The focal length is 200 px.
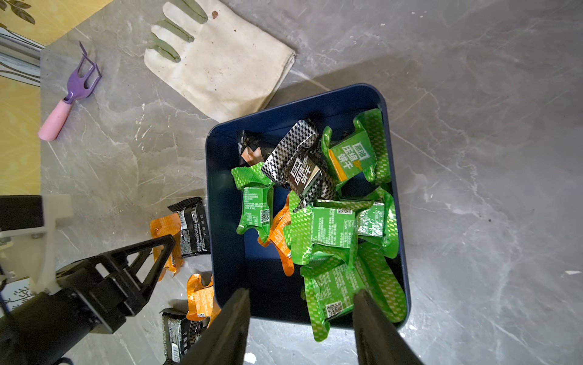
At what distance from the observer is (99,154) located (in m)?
0.40

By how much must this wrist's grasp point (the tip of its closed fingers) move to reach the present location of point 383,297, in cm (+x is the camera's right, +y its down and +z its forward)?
(7.4, 4.0, 8.1)

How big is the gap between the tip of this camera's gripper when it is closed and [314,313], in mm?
100

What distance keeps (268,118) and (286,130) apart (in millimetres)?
40

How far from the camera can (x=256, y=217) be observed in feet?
0.78

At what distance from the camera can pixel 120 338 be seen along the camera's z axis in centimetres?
36.1

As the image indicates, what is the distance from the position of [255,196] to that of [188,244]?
0.438 feet

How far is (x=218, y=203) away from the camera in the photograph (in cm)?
23.6

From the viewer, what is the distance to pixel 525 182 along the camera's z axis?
0.573ft

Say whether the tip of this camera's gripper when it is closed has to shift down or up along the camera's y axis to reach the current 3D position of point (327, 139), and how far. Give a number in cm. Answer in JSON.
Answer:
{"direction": "up", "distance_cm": 8.9}

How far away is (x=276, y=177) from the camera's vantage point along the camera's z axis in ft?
0.73

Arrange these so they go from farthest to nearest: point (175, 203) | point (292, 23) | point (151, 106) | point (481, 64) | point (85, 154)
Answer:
point (85, 154) → point (151, 106) → point (175, 203) → point (292, 23) → point (481, 64)

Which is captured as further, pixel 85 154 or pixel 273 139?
pixel 85 154

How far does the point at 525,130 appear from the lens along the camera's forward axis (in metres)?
0.18

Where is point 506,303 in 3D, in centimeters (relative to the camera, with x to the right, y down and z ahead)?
(18.1, 9.7, 17.6)

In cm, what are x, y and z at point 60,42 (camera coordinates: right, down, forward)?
(-54.6, -30.3, 47.5)

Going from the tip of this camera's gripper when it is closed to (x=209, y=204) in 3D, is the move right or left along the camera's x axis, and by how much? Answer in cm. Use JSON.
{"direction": "left", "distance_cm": 9.4}

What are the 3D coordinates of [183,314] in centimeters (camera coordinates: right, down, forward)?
(-16.0, 17.5, 29.1)

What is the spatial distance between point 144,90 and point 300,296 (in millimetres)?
408

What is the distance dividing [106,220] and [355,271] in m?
0.46

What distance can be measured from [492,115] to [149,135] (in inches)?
18.25

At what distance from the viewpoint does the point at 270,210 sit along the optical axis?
0.24 meters

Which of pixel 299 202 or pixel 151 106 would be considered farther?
pixel 151 106

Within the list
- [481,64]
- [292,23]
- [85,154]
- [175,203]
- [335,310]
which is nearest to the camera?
[335,310]

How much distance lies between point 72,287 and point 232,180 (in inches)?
6.81

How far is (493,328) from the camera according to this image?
17.9 cm

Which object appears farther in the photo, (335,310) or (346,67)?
(346,67)
